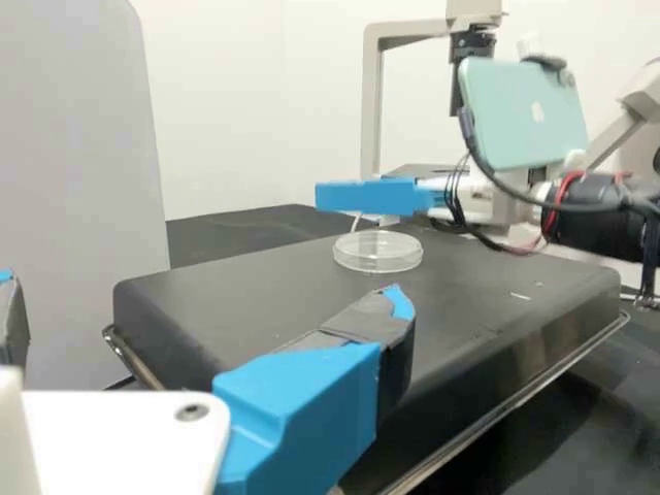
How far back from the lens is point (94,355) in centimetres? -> About 45.0 cm.
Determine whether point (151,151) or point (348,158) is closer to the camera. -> It's point (151,151).
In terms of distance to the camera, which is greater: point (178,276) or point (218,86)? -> Point (218,86), by depth.
